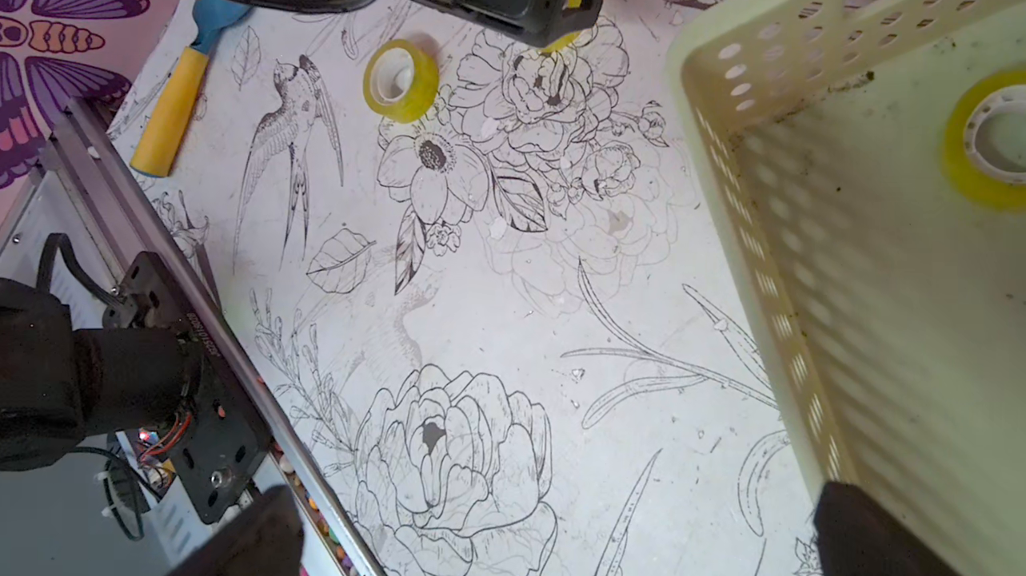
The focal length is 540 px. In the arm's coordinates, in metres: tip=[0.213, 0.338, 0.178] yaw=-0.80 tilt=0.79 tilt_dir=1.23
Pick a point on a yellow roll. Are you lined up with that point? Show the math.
Yellow roll: pixel (1020, 195)
Where the gripper would land if lowered vertically: (713, 418)
Gap right in the picture ≈ 0.121 m
Gap up in the picture ≈ 0.083 m
Picture right, in the arm's axes = (cos(yaw), sin(yaw)) = (cos(-0.80), sin(-0.80)) = (0.697, -0.717)
Picture up, in the arm's axes = (-sin(yaw), cos(yaw)) = (0.717, 0.697)
Move = gap right × picture right + gap up × picture up = 0.121 × (0.697, -0.717) + 0.083 × (0.717, 0.697) = (0.144, -0.029) m
Goal = tip + move = (0.213, 0.338) + (0.144, -0.029) = (0.357, 0.309) m
Length of the move = √(0.144² + (-0.029)²) = 0.147 m
Lined up (within 0.02 m)? 0.147 ≥ 0.02, so no
